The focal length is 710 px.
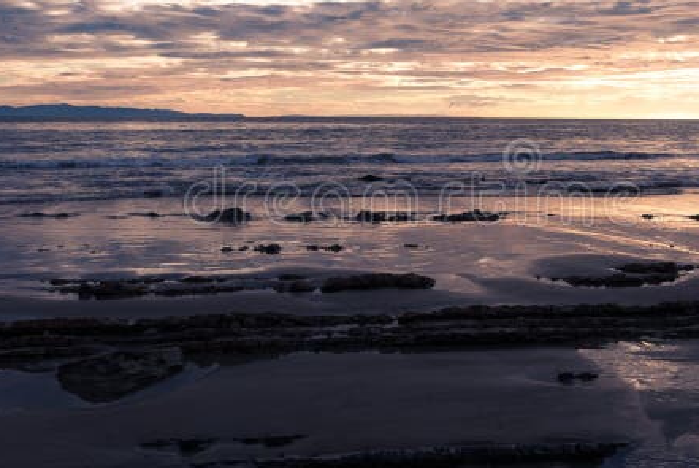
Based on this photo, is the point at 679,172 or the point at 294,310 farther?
the point at 679,172

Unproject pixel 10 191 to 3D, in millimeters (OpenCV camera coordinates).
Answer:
(-12765, -1703, 28422)

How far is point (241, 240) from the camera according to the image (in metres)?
16.6

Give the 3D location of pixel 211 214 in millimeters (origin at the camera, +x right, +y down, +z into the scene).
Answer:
(-3871, -580, 20788)

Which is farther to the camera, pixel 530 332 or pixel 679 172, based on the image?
pixel 679 172

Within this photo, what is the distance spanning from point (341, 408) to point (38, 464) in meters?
2.60

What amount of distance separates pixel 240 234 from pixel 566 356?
419 inches

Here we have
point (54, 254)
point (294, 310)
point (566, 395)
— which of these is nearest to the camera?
point (566, 395)

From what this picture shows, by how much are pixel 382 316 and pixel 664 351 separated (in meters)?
3.79

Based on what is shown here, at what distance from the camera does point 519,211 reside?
21.0 meters

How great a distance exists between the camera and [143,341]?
9.40m

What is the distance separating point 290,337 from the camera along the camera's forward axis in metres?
9.35

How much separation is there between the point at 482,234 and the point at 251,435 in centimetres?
1135

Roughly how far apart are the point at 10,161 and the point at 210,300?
116 feet

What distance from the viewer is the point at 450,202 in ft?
79.0

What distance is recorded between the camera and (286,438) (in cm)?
649

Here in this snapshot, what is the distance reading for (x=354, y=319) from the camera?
10054mm

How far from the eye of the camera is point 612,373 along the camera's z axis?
25.2 feet

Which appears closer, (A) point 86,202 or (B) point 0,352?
(B) point 0,352

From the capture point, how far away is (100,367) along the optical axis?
27.3 feet

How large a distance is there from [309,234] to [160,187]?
1357 cm

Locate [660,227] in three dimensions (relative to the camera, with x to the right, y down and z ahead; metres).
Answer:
(8.05, -0.15, 17.70)

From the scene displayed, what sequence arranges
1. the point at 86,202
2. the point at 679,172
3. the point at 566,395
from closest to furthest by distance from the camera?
the point at 566,395 → the point at 86,202 → the point at 679,172
